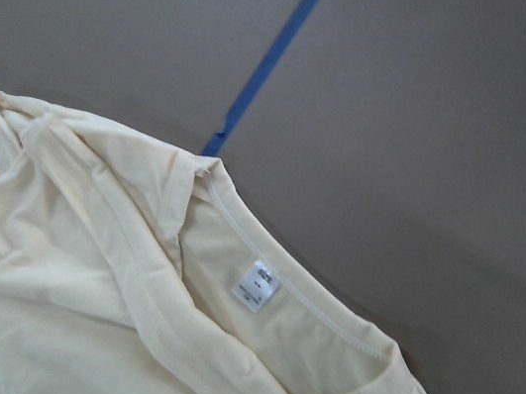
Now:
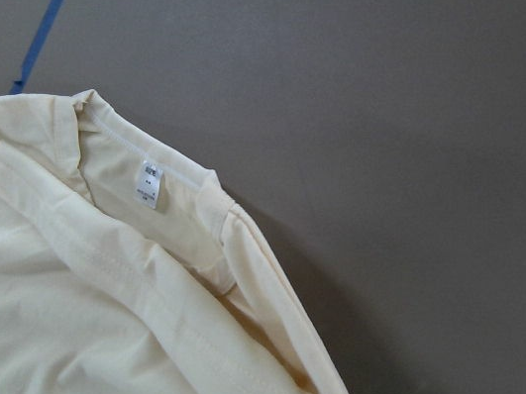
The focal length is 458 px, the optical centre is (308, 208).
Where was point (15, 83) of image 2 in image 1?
[216, 135]
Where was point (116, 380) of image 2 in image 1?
out of view
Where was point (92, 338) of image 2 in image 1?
out of view
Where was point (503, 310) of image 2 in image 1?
out of view
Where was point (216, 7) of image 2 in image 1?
[494, 86]
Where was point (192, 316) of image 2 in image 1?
out of view
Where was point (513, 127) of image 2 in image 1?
out of view
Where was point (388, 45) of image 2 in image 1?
out of view
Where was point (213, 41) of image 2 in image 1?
[485, 126]
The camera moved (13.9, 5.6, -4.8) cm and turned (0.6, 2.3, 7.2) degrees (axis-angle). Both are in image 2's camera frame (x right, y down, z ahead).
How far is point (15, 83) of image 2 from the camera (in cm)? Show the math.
Match in image 1: (216, 135)
Lens distortion: small
Without the rotation = (216, 135) rotated by (-0.6, -2.3, -7.2) degrees = (189, 153)
Shift in x = 189 - 15 = 174 px
Pixels from centre = 189 - 308 = -119 px
Depth = (focal length · move right - pixels from centre · move ahead) / shift = (458 · 13.9 - (-119) · (-4.8)) / 174 = (6366.2 - 571.2) / 174 = 5795 / 174 = 33.3 cm
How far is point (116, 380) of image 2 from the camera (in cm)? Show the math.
Match in image 1: out of view, so can't triangulate
Depth by eye ≈ 22.9 cm
